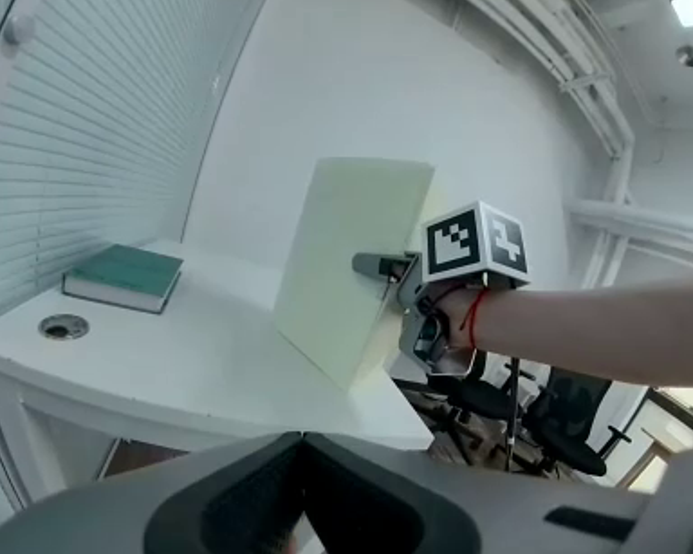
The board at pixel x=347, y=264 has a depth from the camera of 39.3cm.
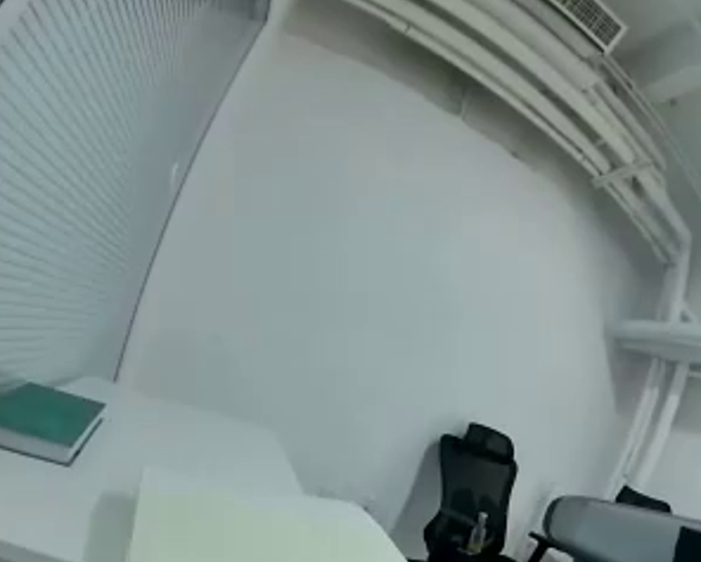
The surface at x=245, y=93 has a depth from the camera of 169.9cm.
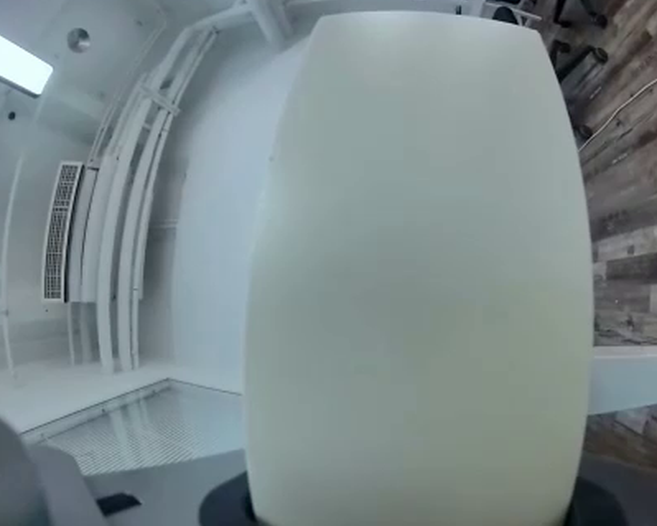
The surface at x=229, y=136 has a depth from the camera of 202.2cm.
